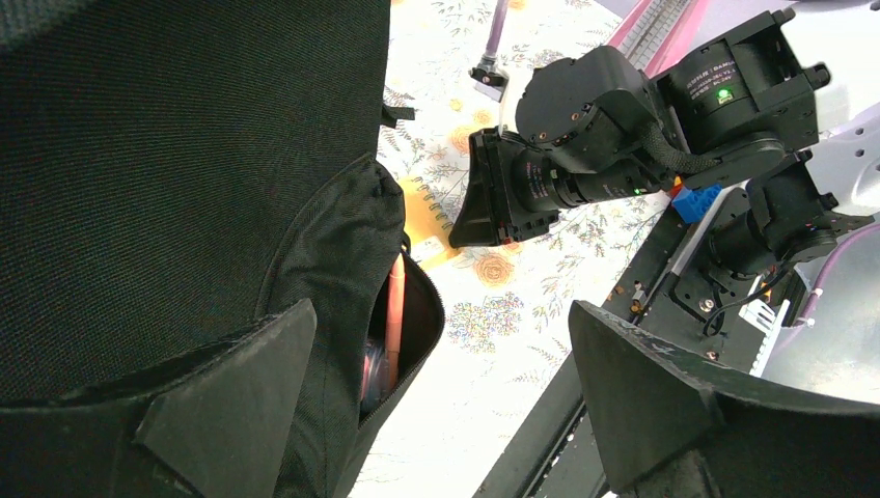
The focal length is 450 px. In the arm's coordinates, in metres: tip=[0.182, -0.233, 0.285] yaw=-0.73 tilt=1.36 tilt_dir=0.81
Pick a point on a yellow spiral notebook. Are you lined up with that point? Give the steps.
Yellow spiral notebook: pixel (429, 223)
Going straight down, the gripper lands at: (401, 394)
Offset right in the image ≈ 0.029 m
Offset up in the image ≈ 0.199 m
Image right, in the arm's axes = (cos(yaw), sin(yaw)) = (cos(-0.73), sin(-0.73)) = (0.745, -0.667)
Image up, in the arm's axes = (-sin(yaw), cos(yaw)) = (0.667, 0.745)
Move = offset right · image right + offset up · image up = 0.029 · (0.745, -0.667) + 0.199 · (0.667, 0.745) = (0.154, 0.129) m
Goal = tip + move = (0.182, -0.233) + (0.154, 0.129) = (0.336, -0.104) m
Distance to move = √(0.154² + 0.129²) = 0.201 m
Lined up (within 0.02 m)? 0.201 ≥ 0.02, so no
